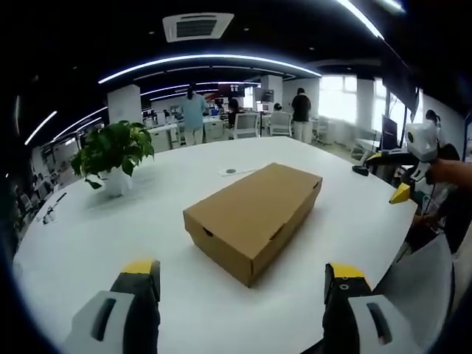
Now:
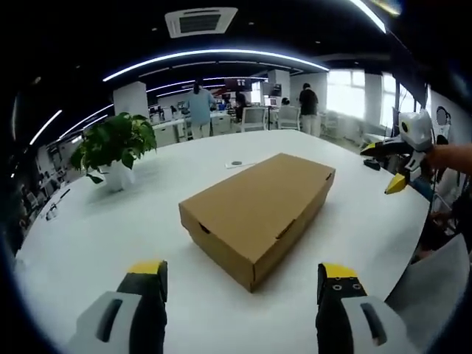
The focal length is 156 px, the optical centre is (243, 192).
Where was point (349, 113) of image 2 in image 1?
[340, 117]
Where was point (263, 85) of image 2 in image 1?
[256, 91]
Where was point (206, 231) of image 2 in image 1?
[210, 235]
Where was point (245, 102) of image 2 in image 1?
[237, 108]
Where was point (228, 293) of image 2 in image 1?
[228, 289]
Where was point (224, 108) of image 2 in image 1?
[217, 113]
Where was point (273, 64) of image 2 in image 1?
[267, 69]
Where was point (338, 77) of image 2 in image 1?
[330, 82]
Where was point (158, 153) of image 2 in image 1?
[155, 159]
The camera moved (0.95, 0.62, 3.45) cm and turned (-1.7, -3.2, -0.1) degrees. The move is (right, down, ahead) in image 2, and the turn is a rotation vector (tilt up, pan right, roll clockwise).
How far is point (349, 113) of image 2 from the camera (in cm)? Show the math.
Match in image 1: (340, 117)
Lens distortion: too large to triangulate
Depth by eye ≈ 327.3 cm
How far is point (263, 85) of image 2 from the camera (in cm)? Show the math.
Match in image 1: (256, 91)
Lens distortion: too large to triangulate
Depth by eye ≈ 293.1 cm
